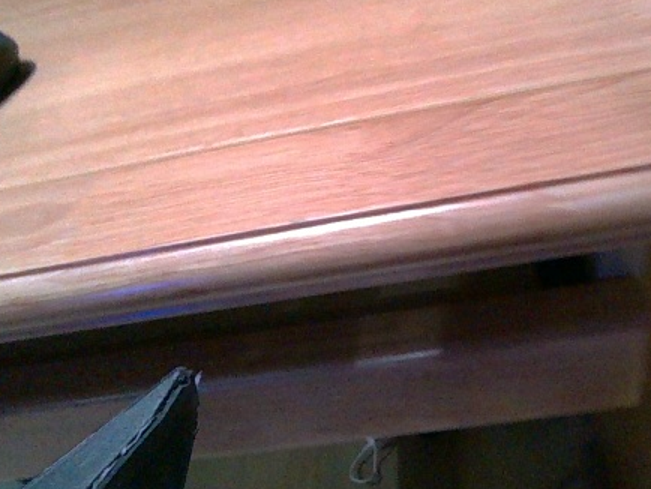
> What's the distance to pixel [206, 51] from the camera position in cm? Format: JSON
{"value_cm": 27.4}
> Roughly how far is pixel [206, 51] from pixel [344, 341] in the actual scene in cm? Format: JSON
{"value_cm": 15.4}
> farther from camera: pixel [185, 173] or pixel [33, 80]? Format: JSON
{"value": "pixel [33, 80]"}
